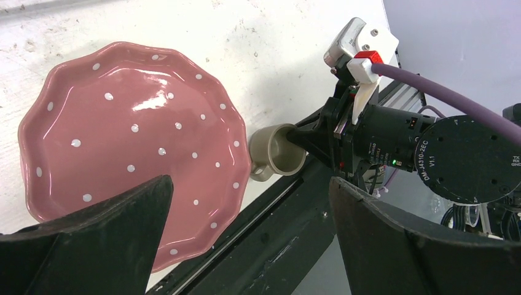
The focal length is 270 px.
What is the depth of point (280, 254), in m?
0.399
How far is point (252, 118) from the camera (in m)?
0.371
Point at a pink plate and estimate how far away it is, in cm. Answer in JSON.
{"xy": [133, 119], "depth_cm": 23.3}
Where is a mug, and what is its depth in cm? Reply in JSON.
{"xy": [266, 153], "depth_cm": 32.4}
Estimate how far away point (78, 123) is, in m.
0.205
